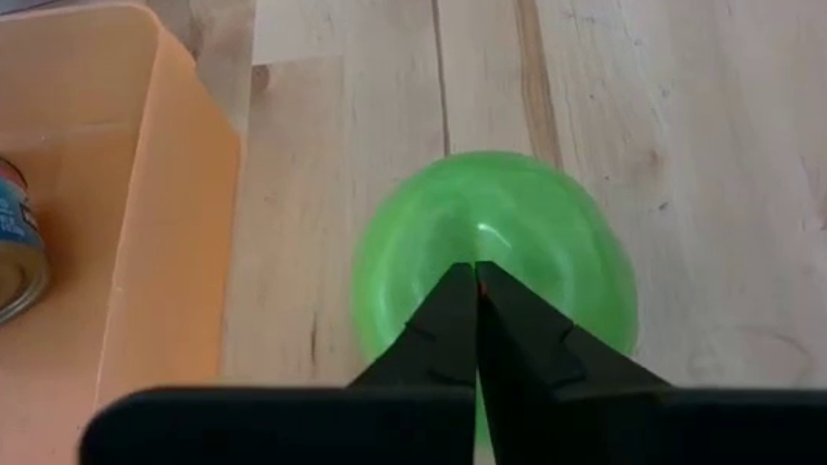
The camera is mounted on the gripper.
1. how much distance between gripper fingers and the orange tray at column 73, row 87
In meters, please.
0.187 meters
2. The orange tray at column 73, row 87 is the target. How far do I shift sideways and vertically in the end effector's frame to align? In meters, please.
left by 0.153 meters / up by 0.027 meters
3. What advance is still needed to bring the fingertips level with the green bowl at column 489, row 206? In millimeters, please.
19 millimeters
